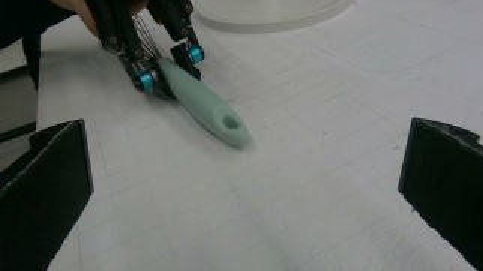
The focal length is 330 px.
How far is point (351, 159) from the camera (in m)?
0.200
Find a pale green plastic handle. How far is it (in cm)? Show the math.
Location: (206, 107)
Edges: (190, 114), (213, 91)
Apparent size = sqrt((213 - 190)^2 + (114 - 91)^2) = 33 px
Physical size ≈ 2.4 cm
Distance = focal length * physical size / apparent size = 330 * 2.4 / 33 = 24.0 cm
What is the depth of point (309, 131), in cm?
22.7
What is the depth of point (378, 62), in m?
0.279
